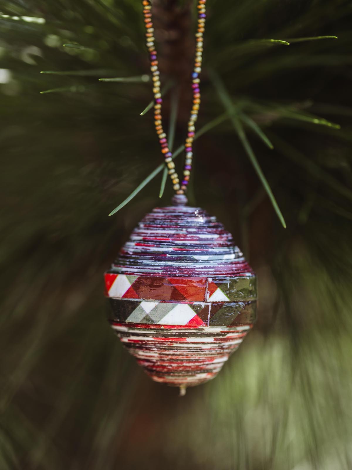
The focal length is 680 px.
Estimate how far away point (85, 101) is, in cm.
27.1
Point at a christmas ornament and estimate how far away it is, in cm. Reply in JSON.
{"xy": [181, 295], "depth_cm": 20.7}
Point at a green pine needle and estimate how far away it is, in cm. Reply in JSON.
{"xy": [244, 139], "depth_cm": 22.3}
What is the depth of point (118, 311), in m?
0.214
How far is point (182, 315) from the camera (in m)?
0.207
